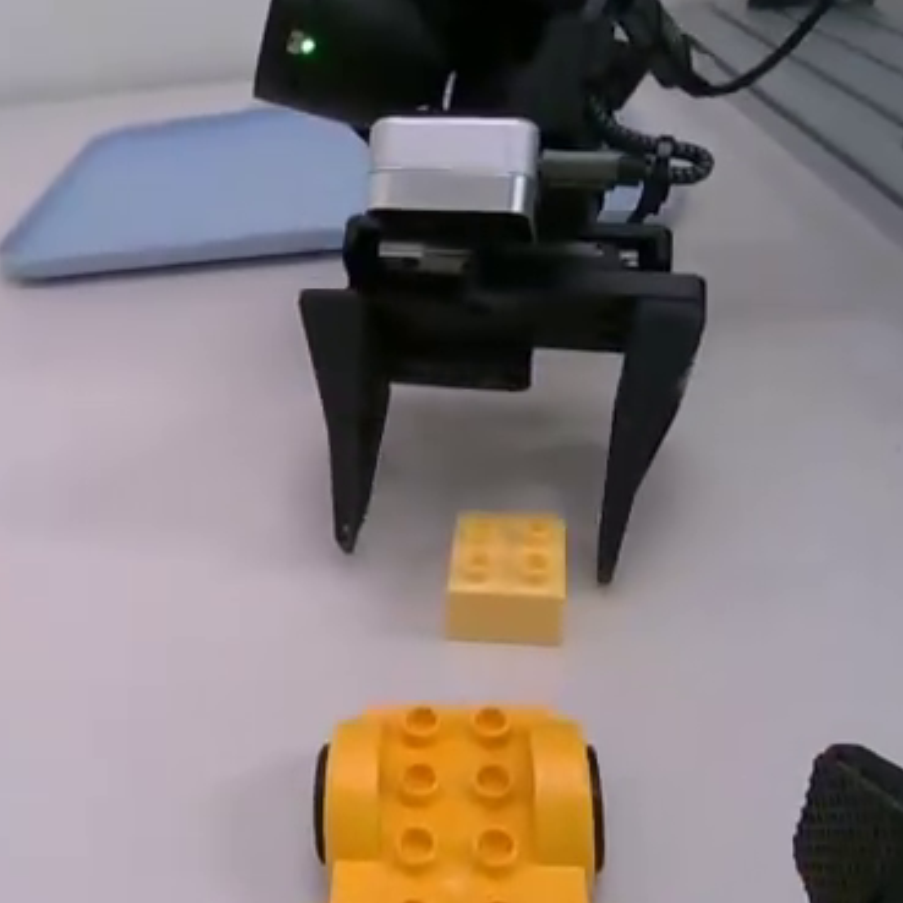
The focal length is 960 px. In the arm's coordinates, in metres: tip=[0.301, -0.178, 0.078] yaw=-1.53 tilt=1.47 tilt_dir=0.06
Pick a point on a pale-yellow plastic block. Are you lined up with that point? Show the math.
Pale-yellow plastic block: pixel (510, 556)
Going straight down, the gripper lands: below the picture
Gap right in the picture ≈ 0.031 m
Gap up in the picture ≈ 0.152 m
Picture right, in the arm's axes = (cos(yaw), sin(yaw)) = (cos(-1.53), sin(-1.53)) = (0.041, -0.999)
Picture up, in the arm's axes = (-sin(yaw), cos(yaw)) = (0.999, 0.041)
Move = gap right × picture right + gap up × picture up = 0.031 × (0.041, -0.999) + 0.152 × (0.999, 0.041) = (0.153, -0.025) m
New position = tip + move = (0.301, -0.178) + (0.153, -0.025) = (0.454, -0.203) m
Distance to move = √(0.153² + (-0.025)²) = 0.155 m
Lined up (within 0.02 m)? 0.155 ≥ 0.02, so no
